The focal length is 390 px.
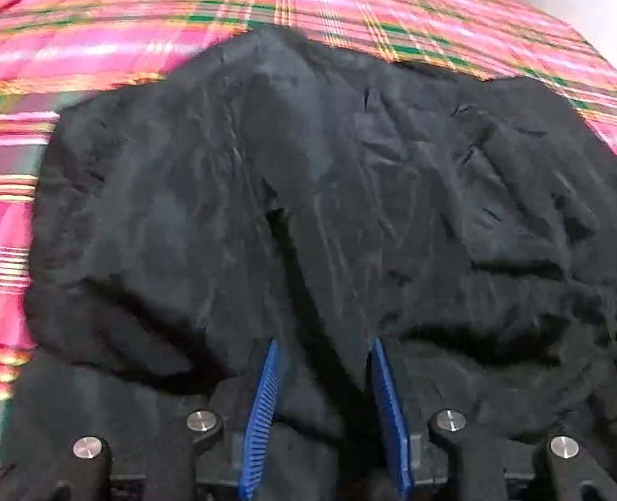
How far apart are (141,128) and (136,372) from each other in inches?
3.93

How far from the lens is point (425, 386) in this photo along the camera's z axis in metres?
0.09

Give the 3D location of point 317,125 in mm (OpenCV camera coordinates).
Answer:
(4, -52, 154)

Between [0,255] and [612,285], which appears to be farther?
[0,255]

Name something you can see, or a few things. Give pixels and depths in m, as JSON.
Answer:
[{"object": "black jacket", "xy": [360, 206], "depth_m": 0.140}]

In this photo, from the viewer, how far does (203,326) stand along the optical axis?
114 millimetres

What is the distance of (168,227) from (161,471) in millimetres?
81

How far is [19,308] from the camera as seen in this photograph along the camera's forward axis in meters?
0.17

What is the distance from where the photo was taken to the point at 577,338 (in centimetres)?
14.3

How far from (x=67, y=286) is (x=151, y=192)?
0.05 meters

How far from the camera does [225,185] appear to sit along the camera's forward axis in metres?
0.14

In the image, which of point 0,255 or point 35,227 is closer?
point 35,227

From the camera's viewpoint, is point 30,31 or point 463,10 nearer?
point 30,31

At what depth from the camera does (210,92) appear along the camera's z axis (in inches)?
6.31

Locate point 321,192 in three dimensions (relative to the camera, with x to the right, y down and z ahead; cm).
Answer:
(0.5, -2.1, 13.7)

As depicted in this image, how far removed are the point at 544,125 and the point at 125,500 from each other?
264 millimetres

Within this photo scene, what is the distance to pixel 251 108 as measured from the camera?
6.16 inches

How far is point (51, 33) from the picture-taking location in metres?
0.35
